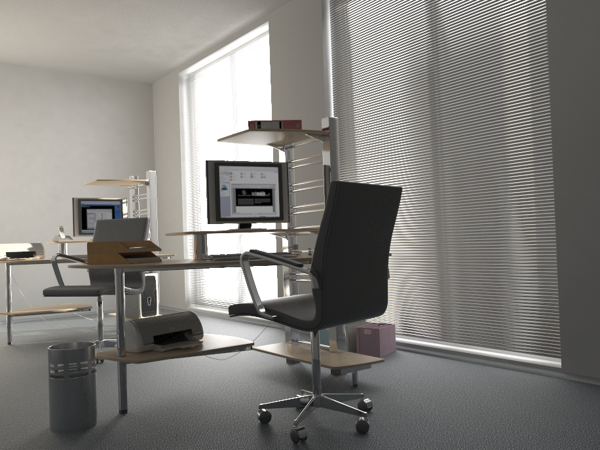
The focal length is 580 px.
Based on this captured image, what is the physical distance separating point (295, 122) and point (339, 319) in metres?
1.52

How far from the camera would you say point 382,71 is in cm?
444

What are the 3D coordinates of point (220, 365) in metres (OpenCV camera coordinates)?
(-0.54, 0.94, 3.91)

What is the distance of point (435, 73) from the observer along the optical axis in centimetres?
404

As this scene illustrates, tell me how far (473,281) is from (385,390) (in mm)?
1108

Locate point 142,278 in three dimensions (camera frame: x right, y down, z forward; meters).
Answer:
(-1.22, 0.41, 4.50)

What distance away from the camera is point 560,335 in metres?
3.25

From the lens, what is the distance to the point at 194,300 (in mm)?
7168

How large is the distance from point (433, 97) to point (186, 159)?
390 cm

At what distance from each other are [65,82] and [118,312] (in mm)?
5201

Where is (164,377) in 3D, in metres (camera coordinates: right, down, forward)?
(-0.84, 0.95, 3.60)

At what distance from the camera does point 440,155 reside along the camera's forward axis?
400 centimetres

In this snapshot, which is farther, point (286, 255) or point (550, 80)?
point (550, 80)

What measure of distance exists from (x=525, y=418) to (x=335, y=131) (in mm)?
1907

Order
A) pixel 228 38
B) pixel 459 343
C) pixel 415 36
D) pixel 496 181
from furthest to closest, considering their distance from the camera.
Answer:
pixel 228 38, pixel 415 36, pixel 459 343, pixel 496 181

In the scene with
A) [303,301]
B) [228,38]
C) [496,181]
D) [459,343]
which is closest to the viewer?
[303,301]

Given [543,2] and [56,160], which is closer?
[543,2]

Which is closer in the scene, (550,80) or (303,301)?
(303,301)

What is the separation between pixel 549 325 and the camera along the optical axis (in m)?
3.38

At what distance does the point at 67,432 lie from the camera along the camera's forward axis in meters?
2.58

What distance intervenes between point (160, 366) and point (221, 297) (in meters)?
2.57

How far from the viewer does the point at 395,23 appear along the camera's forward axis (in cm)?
433

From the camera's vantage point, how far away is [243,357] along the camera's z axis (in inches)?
162
